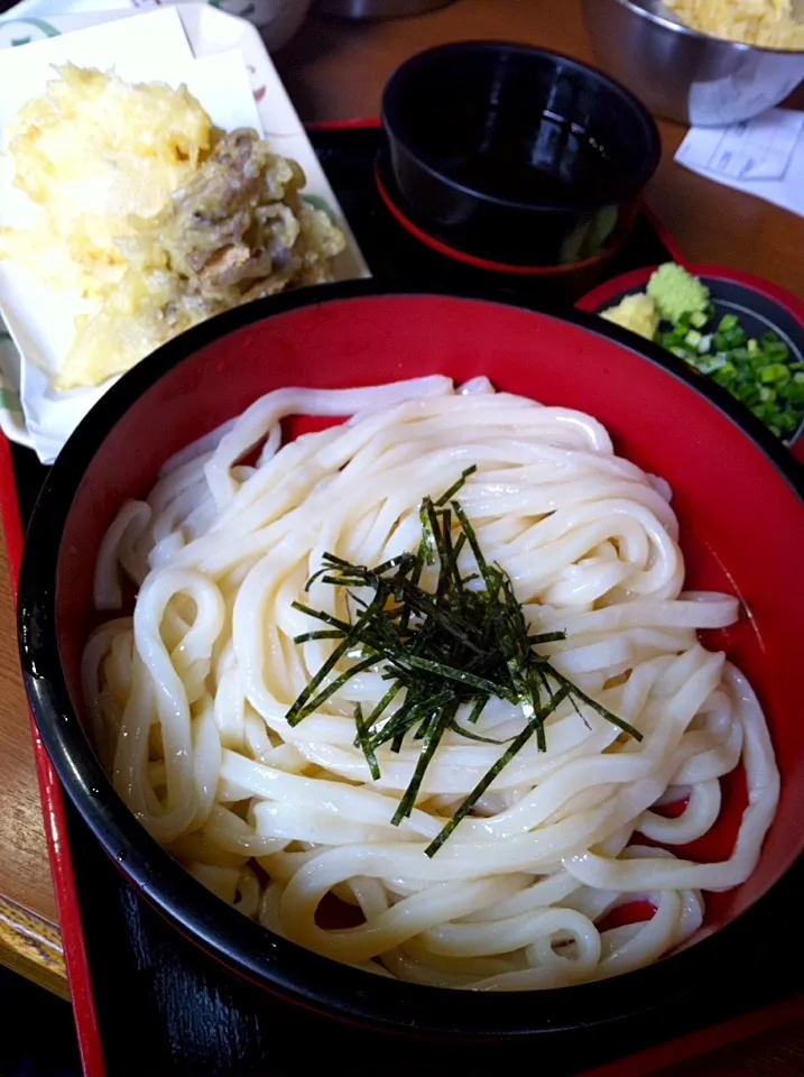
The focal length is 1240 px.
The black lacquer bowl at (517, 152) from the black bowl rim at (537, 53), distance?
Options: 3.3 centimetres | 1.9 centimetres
3.3 centimetres

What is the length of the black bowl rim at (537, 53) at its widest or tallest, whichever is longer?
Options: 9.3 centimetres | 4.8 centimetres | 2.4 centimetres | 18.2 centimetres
9.3 centimetres

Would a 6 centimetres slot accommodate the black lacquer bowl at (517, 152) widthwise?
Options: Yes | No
No

